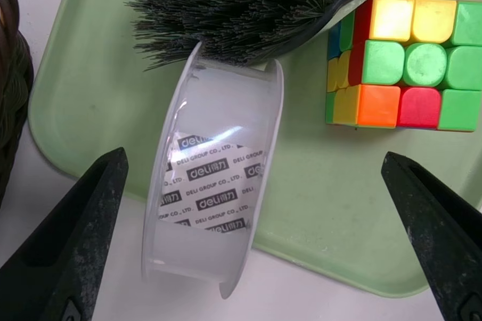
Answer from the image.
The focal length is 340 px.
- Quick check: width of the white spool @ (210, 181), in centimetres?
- The white spool @ (210, 181): about 4 centimetres.
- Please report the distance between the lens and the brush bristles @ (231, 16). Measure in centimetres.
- Roughly 13 centimetres from the viewpoint.
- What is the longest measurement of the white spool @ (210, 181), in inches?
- 3 inches, roughly.
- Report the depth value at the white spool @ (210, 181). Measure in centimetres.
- I'd estimate 11 centimetres.
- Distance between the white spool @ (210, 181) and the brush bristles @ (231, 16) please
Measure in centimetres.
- It's about 7 centimetres.
